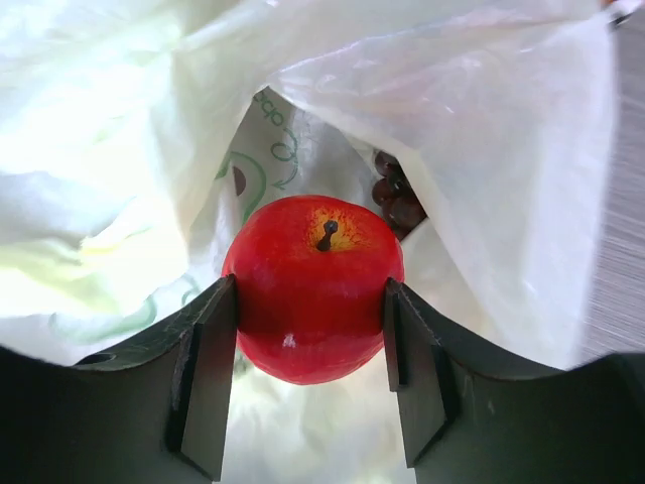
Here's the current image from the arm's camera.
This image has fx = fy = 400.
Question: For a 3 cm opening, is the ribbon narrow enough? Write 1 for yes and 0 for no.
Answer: Can't see any ribbon

